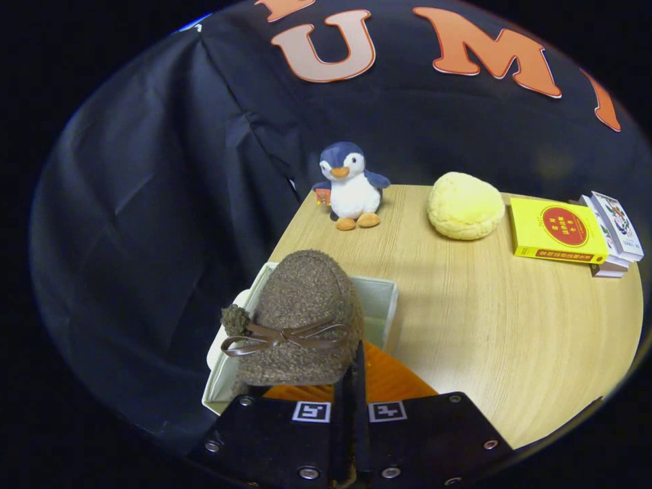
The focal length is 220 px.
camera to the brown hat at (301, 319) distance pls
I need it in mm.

126 mm or so.

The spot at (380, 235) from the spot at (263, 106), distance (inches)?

About 29 in.

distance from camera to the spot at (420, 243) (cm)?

It's 45 cm away.

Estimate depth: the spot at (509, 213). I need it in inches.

That's 16 in.

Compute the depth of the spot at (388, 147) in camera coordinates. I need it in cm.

Its depth is about 63 cm.

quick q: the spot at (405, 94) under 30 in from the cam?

Yes.

